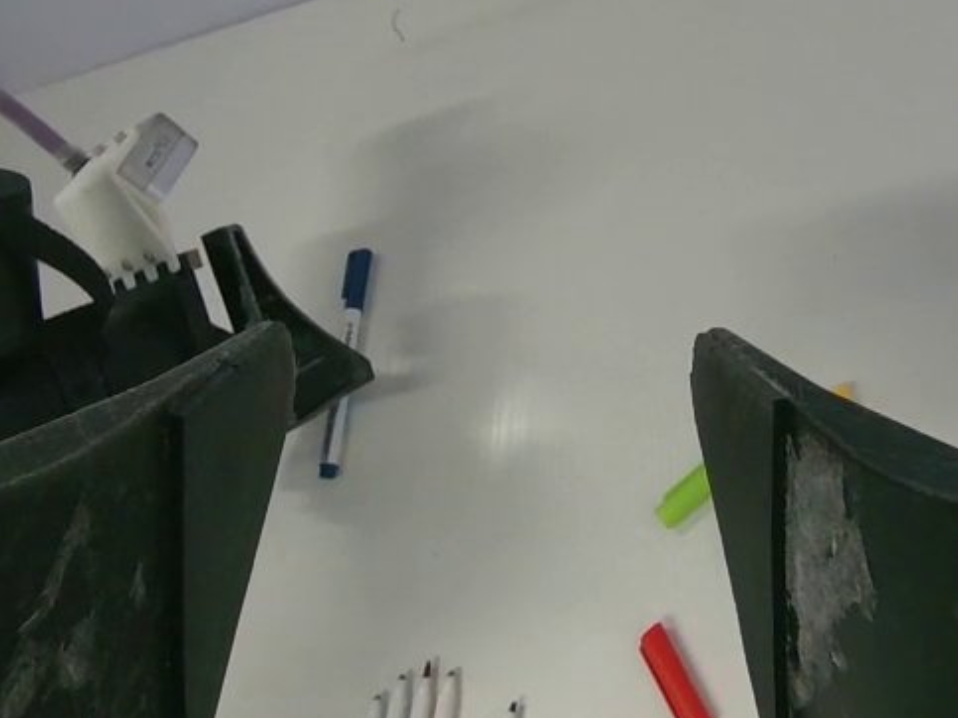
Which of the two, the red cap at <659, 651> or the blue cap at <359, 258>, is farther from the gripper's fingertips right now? the blue cap
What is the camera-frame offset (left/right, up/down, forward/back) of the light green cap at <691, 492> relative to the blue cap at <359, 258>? right by 17.6 centimetres; down by 10.2 centimetres; back by 13.8 centimetres
